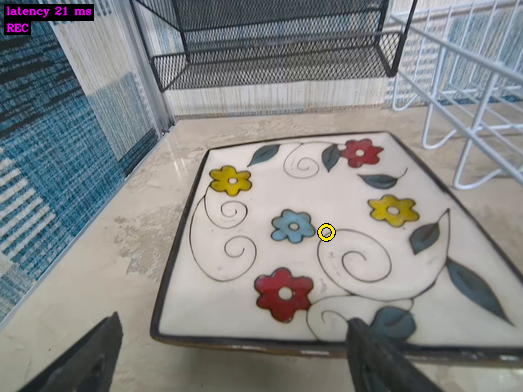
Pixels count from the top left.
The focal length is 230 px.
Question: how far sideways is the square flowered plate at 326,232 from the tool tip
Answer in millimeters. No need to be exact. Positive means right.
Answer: 75

